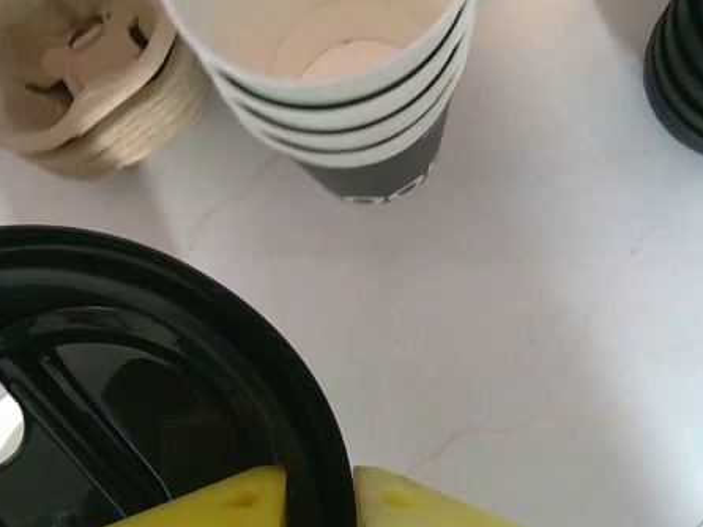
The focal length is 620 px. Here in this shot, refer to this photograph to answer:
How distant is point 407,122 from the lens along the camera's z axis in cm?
19.7

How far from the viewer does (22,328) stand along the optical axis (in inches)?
3.79

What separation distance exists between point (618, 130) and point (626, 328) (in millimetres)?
94

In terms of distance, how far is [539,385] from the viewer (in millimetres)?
287

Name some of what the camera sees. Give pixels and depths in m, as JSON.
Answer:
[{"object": "black lid", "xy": [49, 373], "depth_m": 0.100}]

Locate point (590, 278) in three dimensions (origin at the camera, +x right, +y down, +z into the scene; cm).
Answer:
(11.0, 0.7, 29.3)

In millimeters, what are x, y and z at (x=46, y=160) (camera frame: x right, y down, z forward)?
(-136, -46, 269)

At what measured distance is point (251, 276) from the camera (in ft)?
1.040

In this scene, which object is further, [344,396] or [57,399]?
[344,396]

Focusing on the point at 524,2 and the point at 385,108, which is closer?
the point at 385,108

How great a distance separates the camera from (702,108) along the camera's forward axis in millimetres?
262

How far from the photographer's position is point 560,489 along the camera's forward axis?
27.8cm

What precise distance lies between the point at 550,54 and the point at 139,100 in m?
0.200

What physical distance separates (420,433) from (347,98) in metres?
0.178

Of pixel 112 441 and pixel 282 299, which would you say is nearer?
pixel 112 441

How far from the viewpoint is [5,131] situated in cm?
25.9

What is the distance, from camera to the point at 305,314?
1.014 ft

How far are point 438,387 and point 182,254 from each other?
149 mm
